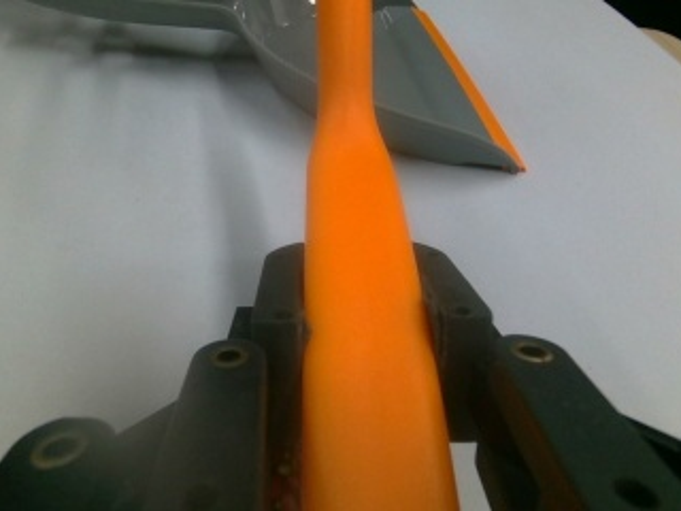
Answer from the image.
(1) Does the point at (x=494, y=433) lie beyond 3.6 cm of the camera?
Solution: yes
